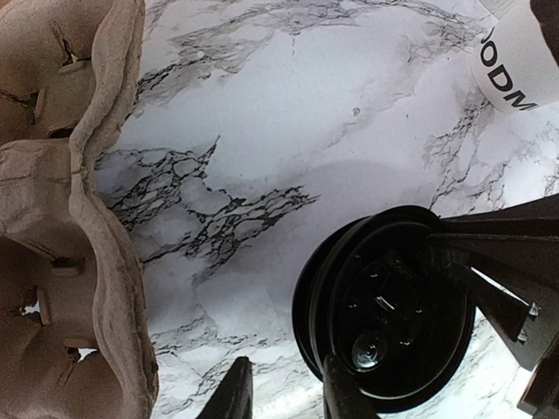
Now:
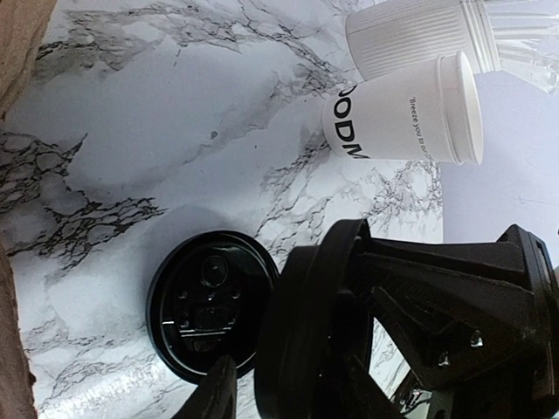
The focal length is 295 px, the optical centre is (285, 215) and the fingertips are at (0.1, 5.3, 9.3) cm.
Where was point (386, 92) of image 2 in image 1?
[523, 21]
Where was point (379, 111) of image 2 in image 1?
[526, 43]
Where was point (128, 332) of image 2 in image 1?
[284, 330]
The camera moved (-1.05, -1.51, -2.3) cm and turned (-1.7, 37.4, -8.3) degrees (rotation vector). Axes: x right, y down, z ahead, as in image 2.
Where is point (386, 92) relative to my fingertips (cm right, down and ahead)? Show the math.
Same point in image 1: (523, 21)
Lens distortion: too large to triangulate
Depth: about 19.8 cm
Right of the camera: about 7.5 cm
Down from the camera: about -9.1 cm
From the fingertips = (right, down, depth) - fingertips = (7.5, -9.1, 19.8) - (0.1, 5.3, 9.3) = (7.4, -14.4, 10.5) cm
Between the fingers? no
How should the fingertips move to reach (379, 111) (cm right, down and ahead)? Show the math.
Same point in image 1: (526, 43)
Lens distortion: too large to triangulate
Depth: about 20.3 cm
Right of the camera: about 7.0 cm
Down from the camera: about -7.7 cm
From the fingertips = (right, down, depth) - fingertips = (7.0, -7.7, 20.3) - (0.1, 5.3, 9.3) = (6.9, -13.0, 11.0) cm
Between the fingers? no
